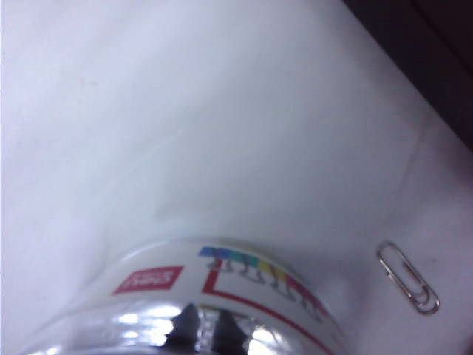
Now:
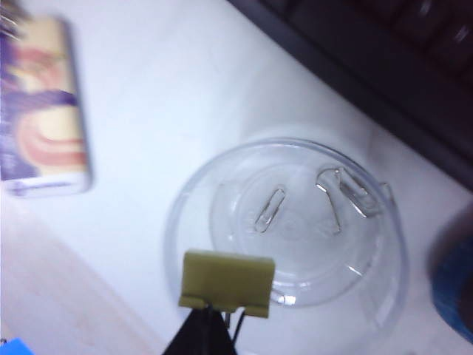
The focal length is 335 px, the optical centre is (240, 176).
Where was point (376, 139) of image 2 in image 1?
[429, 148]
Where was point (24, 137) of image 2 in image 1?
out of view
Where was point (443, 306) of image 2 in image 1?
out of view
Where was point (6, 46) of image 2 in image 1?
out of view
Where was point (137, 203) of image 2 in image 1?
out of view
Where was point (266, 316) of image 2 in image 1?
moved
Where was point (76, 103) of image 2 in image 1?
out of view
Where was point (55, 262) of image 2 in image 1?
out of view
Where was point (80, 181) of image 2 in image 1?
out of view
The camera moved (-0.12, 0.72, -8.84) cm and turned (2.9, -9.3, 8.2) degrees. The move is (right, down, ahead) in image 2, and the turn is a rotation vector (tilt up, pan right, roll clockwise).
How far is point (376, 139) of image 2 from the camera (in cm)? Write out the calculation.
In image 1: (429, 148)
Lens distortion: small
With the camera's turn undone = (429, 148) rotated by (-2.9, 9.3, -8.2) degrees = (502, 129)
Shift in x = 502 - 376 = 126 px
Pixels from centre = 502 - 240 = 262 px
Depth = (focal length * move right - pixels from centre * move ahead) / shift = (335 * (-0.12) - 262 * (-8.84)) / 126 = (-40.2 - (-2316.08)) / 126 = 2275.88 / 126 = 18.1 cm
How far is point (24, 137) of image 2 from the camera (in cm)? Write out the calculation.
In image 1: out of view, so can't triangulate
Depth: about 22.3 cm
